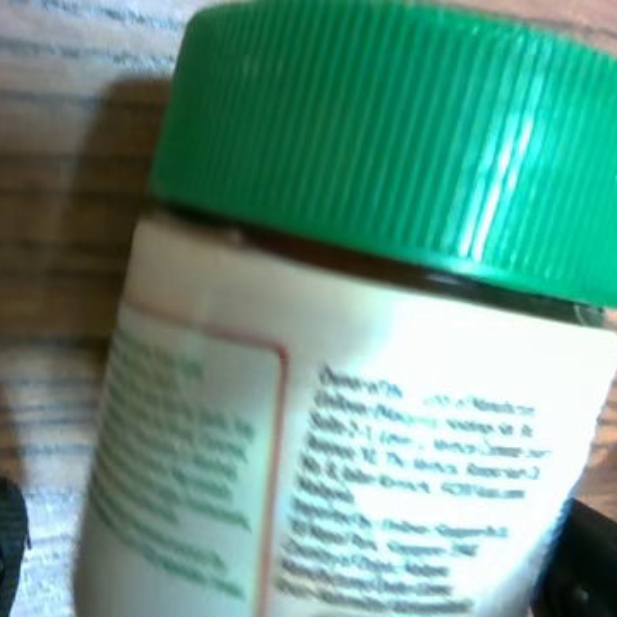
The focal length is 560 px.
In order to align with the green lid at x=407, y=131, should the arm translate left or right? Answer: Right.
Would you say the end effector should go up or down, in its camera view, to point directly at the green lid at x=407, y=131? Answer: Up.
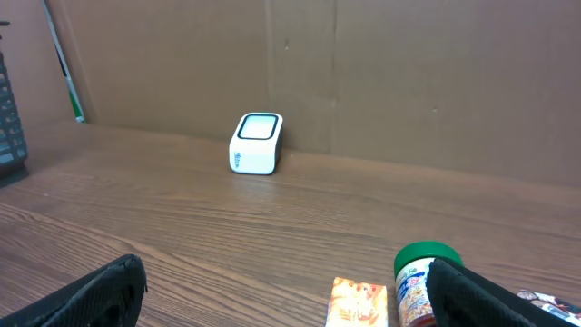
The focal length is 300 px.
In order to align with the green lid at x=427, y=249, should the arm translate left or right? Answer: Right.
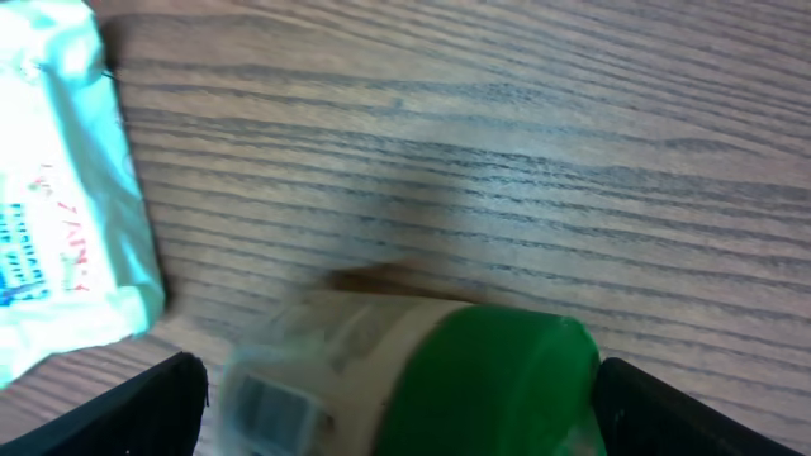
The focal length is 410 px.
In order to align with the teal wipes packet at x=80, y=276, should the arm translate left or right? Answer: Left.
